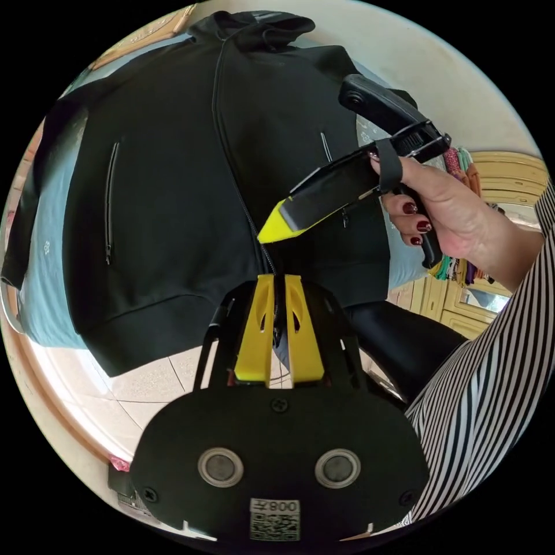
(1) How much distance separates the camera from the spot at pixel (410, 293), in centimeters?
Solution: 123.3 cm.
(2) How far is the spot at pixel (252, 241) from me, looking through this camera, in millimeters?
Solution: 197 mm.
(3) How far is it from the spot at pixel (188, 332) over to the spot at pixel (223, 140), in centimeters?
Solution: 25.4 cm.
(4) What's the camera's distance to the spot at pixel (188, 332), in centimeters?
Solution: 18.3 cm.
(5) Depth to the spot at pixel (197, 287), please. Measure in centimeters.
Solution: 18.0 cm.
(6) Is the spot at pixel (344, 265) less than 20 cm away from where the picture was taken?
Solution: No.
